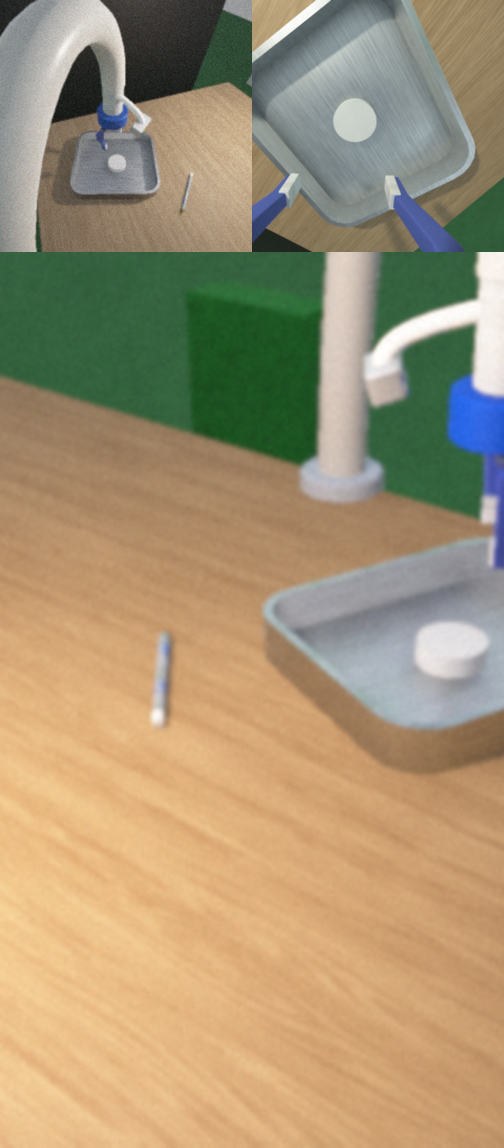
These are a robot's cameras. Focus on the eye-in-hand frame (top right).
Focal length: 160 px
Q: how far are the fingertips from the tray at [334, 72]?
143 millimetres
